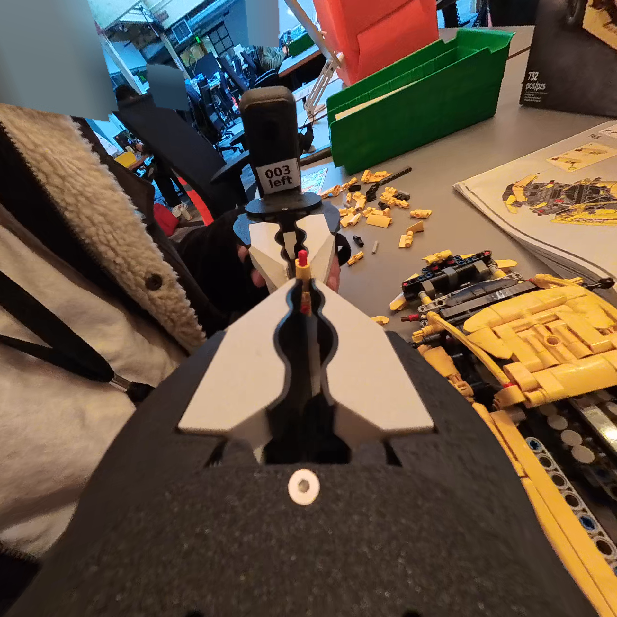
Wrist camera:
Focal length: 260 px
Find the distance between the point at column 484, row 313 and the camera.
Somewhere near 6.6 inches.

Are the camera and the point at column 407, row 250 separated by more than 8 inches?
Yes

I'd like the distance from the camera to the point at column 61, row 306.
Around 7.3 inches.

